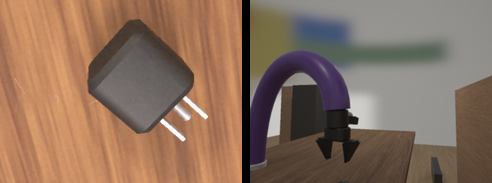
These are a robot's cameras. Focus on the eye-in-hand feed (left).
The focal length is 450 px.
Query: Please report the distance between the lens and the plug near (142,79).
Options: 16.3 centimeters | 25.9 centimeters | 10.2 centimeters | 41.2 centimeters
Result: 16.3 centimeters
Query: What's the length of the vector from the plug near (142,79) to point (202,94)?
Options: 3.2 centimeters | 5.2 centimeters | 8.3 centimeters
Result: 5.2 centimeters
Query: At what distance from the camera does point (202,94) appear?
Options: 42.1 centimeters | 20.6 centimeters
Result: 20.6 centimeters
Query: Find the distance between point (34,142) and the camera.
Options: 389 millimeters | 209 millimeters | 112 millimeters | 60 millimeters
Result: 209 millimeters
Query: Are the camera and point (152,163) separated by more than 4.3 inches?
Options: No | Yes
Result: Yes
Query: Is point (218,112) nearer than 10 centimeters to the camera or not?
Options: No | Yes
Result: No
